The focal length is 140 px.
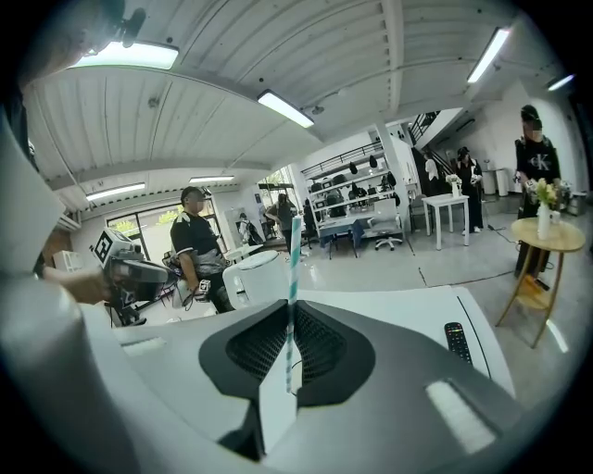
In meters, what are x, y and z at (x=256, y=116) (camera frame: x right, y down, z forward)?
(-0.636, -1.985, 1.893)

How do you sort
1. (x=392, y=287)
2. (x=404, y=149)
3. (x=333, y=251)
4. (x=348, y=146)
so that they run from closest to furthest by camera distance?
(x=392, y=287)
(x=333, y=251)
(x=404, y=149)
(x=348, y=146)

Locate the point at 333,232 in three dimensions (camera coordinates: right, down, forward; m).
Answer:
(0.709, -0.035, 2.511)

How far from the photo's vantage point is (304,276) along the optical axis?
7.851 feet

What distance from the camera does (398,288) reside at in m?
1.340

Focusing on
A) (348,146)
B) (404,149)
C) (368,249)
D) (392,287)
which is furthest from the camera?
(348,146)

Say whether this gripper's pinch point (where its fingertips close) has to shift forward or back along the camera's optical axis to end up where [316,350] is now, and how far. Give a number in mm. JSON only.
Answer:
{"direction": "back", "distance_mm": 37}

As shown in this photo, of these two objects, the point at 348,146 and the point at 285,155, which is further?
the point at 348,146

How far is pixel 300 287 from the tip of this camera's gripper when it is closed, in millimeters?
2136

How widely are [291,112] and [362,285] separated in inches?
100.16

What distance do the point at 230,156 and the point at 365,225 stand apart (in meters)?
3.577

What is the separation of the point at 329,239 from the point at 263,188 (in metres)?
3.503

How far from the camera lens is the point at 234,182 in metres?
4.868

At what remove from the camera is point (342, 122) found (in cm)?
270.1

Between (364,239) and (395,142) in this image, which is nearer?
(364,239)

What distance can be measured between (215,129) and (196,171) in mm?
1781

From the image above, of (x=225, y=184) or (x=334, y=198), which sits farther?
(x=225, y=184)

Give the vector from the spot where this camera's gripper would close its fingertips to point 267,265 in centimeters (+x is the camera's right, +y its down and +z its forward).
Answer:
(-7.0, 3.4, 28.3)

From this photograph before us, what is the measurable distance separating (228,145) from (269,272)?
3.210 metres

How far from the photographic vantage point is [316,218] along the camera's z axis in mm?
3623

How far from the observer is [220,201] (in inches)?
186.72

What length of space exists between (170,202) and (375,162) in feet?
19.073

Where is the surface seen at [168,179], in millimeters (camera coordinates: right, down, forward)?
(-3235, -1430, 2742)

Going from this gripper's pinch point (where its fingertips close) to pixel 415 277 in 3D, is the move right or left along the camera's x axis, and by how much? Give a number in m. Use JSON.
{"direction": "right", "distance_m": 1.487}

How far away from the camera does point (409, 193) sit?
4.043m

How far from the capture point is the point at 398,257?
1900 mm

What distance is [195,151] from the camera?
2.217 metres
